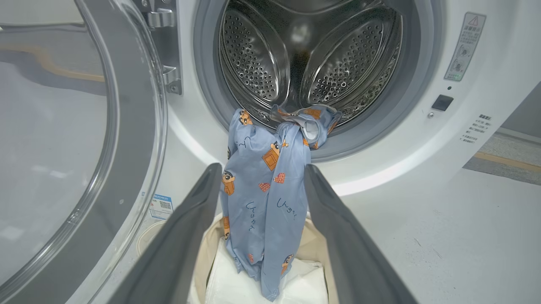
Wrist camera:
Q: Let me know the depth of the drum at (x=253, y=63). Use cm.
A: 65.8 cm
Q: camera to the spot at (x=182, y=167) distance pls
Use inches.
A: 16.4 in
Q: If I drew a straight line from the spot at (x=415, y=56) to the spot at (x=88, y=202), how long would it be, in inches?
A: 17.3 in
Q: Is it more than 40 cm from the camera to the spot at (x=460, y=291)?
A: Yes
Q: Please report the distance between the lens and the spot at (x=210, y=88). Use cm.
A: 32.7 cm
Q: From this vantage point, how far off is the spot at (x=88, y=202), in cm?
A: 22.9 cm
